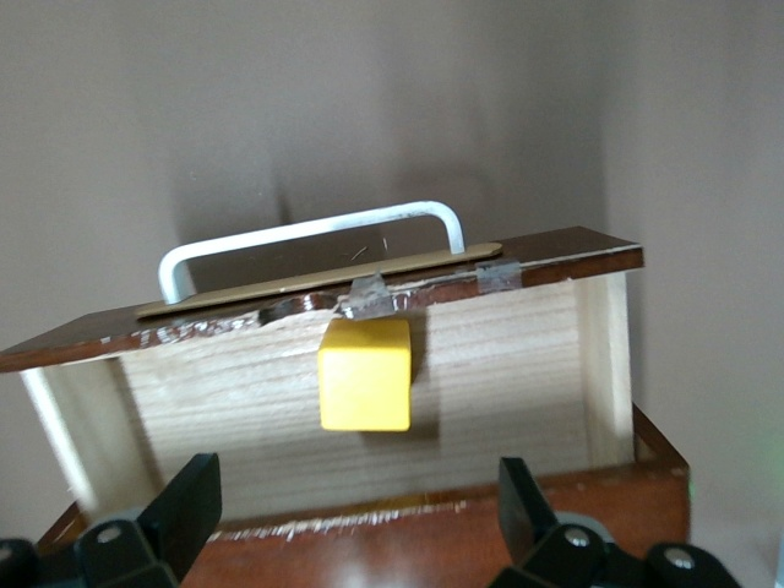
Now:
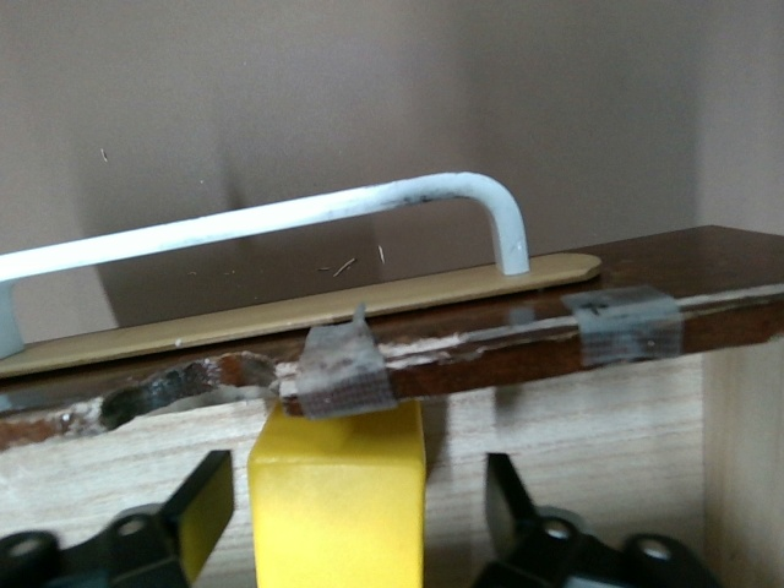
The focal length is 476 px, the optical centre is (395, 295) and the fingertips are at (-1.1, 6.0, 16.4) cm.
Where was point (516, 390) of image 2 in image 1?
[466, 323]
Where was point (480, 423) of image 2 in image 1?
[446, 344]
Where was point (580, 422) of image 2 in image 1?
[505, 343]
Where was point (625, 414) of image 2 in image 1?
[532, 338]
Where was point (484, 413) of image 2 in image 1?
[448, 338]
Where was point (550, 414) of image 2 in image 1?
[487, 339]
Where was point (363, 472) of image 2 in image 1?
[379, 355]
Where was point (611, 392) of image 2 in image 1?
[523, 325]
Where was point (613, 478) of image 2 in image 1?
[526, 379]
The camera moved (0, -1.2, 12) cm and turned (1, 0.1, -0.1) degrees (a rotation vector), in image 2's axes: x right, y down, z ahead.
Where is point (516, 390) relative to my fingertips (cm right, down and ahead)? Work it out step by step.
In image 1: (466, 323)
Lens distortion: small
Without the rotation = (466, 323) rotated by (-1, -0.1, 0.1) degrees = (465, 331)
Disparity in y = 331 - 390 = -59 px
Pixels from centre = 331 - 295 = 36 px
Depth = (focal length · move down - pixels from centre · move ahead) / disparity = (476 · (-1.2) - 36 · 12) / (-59) = (-571.2 - 432) / (-59) = -1003.2 / (-59) = 17.0 cm
Right of the camera = (x - centre x) · depth / focal length = (516 - 395) · 17.0 / 476 = 4.3 cm
Down from the camera = (y - centre y) · depth / focal length = (390 - 295) · 17.0 / 476 = 3.4 cm
Offset = (right, down, depth) - fingertips = (4.3, 3.4, 17.0) - (-1.1, 6.0, 16.4) = (5.4, -2.6, 0.6) cm
Between the fingers? no
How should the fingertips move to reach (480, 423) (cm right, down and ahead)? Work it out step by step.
In image 1: (446, 344)
Lens distortion: small
Without the rotation = (446, 344) rotated by (-1, -0.1, 0.1) degrees = (445, 352)
Disparity in y = 352 - 423 = -71 px
Pixels from centre = 352 - 295 = 57 px
Depth = (focal length · move down - pixels from centre · move ahead) / disparity = (476 · (-1.2) - 57 · 12) / (-71) = (-571.2 - 684) / (-71) = -1255.2 / (-71) = 17.7 cm
Right of the camera = (x - centre x) · depth / focal length = (480 - 395) · 17.7 / 476 = 3.2 cm
Down from the camera = (y - centre y) · depth / focal length = (423 - 295) · 17.7 / 476 = 4.8 cm
Offset = (right, down, depth) - fingertips = (3.2, 4.8, 17.7) - (-1.1, 6.0, 16.4) = (4.3, -1.2, 1.3) cm
Between the fingers? maybe
